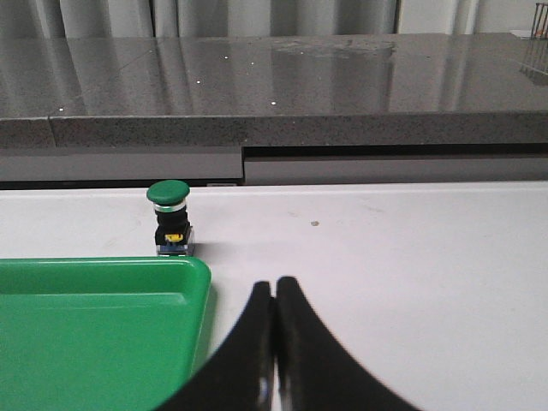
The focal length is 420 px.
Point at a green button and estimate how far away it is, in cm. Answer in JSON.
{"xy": [168, 192], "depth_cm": 38.5}
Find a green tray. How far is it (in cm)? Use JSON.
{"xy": [99, 333], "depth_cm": 33.8}
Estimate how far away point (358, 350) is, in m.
0.321
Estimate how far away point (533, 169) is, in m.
0.562
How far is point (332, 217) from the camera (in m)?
0.488
